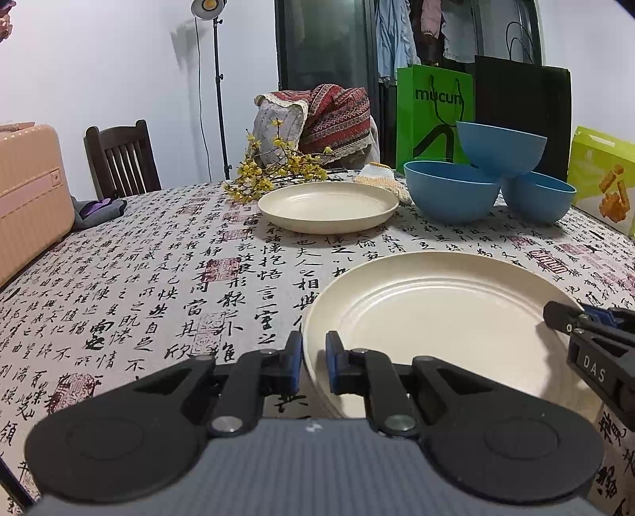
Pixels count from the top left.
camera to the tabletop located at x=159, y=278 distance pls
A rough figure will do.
11 in
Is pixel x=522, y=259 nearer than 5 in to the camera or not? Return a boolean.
false
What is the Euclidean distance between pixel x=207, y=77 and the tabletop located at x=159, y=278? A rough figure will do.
66 in
